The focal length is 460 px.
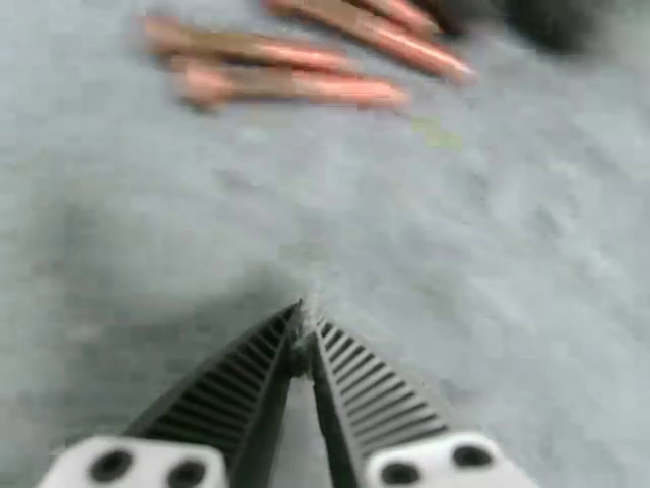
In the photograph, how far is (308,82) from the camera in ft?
0.50

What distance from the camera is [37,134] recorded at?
0.17 meters

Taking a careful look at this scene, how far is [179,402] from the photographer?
9.0cm

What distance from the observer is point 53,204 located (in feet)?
0.55

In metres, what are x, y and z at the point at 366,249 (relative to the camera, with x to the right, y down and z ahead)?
(0.013, 0.002, 0.145)

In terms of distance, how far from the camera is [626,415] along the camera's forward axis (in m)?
0.12

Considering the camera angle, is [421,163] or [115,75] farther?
[115,75]

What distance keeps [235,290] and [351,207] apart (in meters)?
0.05

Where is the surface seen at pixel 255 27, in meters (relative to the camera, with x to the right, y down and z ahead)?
(-0.025, -0.076, 0.162)

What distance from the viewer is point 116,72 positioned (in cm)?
17.0

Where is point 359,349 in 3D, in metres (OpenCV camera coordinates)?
(0.008, 0.025, 0.109)

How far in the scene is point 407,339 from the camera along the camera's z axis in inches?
5.46

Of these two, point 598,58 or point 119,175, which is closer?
point 598,58

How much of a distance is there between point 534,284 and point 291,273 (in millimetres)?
73

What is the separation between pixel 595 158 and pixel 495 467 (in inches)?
4.06

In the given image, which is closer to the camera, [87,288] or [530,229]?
[530,229]

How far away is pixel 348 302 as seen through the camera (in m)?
0.14

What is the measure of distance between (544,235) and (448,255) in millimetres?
28

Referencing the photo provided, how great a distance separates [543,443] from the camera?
128mm

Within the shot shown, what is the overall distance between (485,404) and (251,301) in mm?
77
